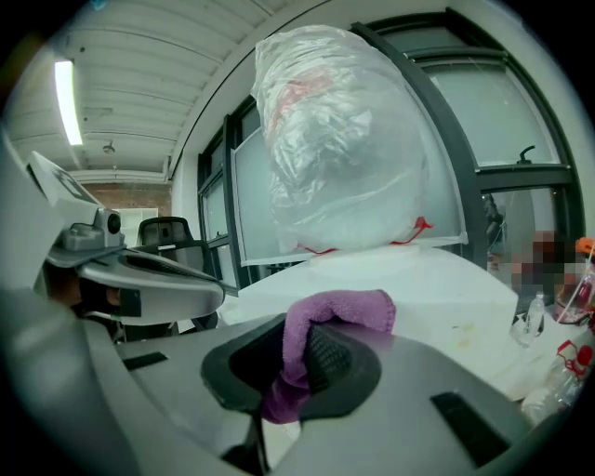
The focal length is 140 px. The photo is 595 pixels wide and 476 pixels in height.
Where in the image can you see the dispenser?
(437, 278)

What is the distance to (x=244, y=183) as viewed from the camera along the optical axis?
4.115 ft

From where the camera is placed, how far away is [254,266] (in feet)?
4.581

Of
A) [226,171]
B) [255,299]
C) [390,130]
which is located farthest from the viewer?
[226,171]

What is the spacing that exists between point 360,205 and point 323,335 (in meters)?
0.117

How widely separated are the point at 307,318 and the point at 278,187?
16.3 centimetres

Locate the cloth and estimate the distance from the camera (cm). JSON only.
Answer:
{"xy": [333, 303], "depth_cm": 8.1}

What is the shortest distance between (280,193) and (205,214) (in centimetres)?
211.9

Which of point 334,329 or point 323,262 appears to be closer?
point 334,329

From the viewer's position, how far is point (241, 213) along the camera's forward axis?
4.303 ft

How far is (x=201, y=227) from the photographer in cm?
181.9

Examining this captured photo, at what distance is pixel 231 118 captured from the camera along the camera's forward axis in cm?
131.9

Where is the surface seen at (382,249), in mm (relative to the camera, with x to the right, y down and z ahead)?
(108, 8, 163)

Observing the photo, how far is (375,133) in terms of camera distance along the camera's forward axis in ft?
0.350

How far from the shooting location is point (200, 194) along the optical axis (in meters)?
1.799

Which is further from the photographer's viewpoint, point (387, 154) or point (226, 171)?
point (226, 171)

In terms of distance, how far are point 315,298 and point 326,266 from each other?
97 mm

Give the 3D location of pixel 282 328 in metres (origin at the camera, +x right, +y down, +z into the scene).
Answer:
(-0.011, 0.059, 0.088)

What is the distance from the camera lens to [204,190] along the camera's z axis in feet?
5.639
